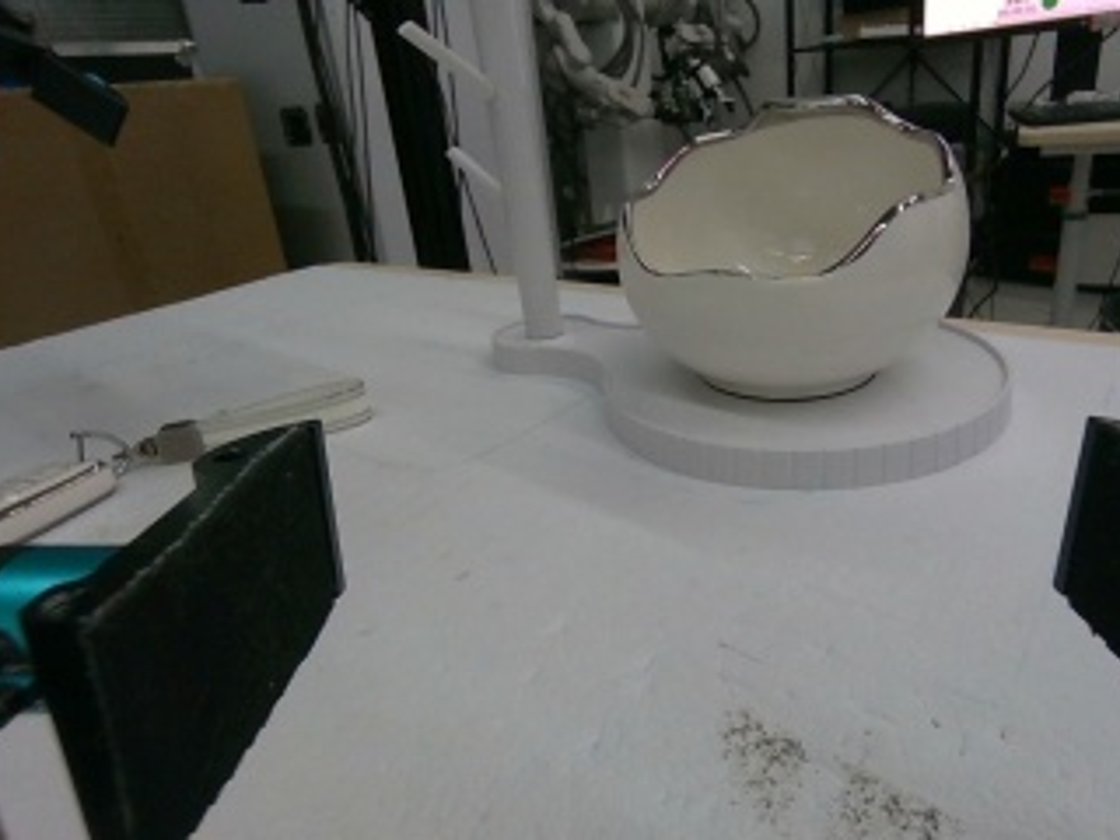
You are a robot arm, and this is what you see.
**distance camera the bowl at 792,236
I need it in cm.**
approx. 32.4 centimeters

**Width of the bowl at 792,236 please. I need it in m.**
approx. 0.122 meters

